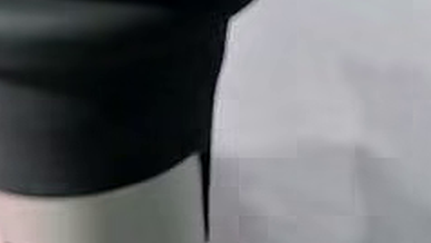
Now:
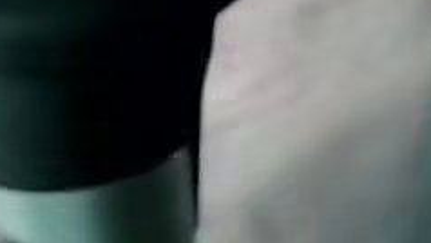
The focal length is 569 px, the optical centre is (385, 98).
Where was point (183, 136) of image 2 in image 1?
on the gripper
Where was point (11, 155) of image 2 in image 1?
on the gripper
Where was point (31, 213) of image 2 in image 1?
on the gripper
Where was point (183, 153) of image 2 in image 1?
on the gripper
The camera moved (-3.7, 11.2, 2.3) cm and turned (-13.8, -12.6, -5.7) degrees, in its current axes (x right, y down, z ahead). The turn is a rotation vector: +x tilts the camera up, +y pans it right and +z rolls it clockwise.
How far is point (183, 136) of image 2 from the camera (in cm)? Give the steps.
In image 1: it moves with the camera, so can't triangulate
Depth ≈ 7.3 cm
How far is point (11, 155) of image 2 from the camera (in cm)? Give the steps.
In image 1: it moves with the camera, so can't triangulate
Depth ≈ 6.4 cm
